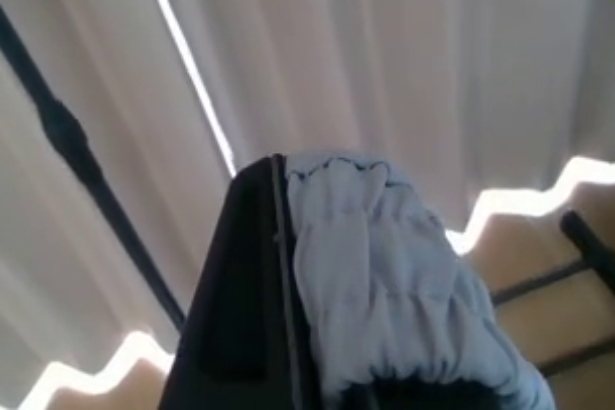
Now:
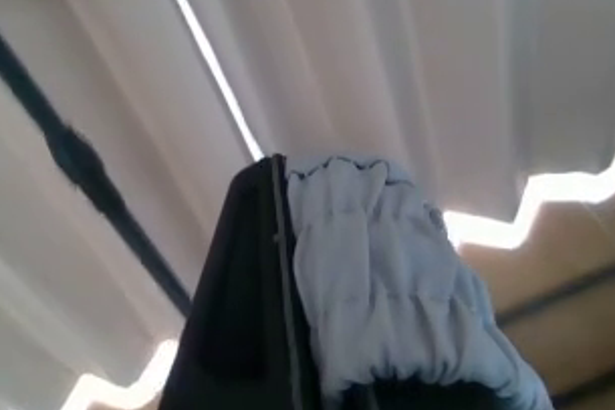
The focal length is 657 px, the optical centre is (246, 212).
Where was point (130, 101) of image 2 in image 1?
[112, 95]
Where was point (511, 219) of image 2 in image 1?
[462, 228]
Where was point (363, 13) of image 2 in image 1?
[328, 26]
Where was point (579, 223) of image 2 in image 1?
[522, 234]
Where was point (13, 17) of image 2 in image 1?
[10, 9]
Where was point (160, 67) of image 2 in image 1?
[141, 65]
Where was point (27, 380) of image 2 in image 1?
out of view
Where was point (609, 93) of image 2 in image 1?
[552, 116]
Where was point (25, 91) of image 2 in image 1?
[24, 66]
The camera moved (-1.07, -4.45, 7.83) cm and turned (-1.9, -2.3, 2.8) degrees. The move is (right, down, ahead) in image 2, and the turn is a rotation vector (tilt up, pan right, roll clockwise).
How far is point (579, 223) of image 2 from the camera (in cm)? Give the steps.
In image 1: (522, 234)
Lens distortion: small
With the camera's turn undone = (522, 234) rotated by (1.9, 2.3, -2.8) degrees = (554, 198)
Parallax in x = 554 − 579 = -25 px
Pixels from centre = 554 − 246 = 308 px
Depth = (focal length × move right − pixels from centre × move ahead) ÷ parallax = (657 × (-1.07) − 308 × 7.83) ÷ (-25) = (-702.99 − 2411.64) ÷ (-25) = -3114.63 ÷ (-25) = 124.6 cm
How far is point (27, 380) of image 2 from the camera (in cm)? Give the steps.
In image 1: out of view, so can't triangulate
Estimated depth ≈ 123.6 cm
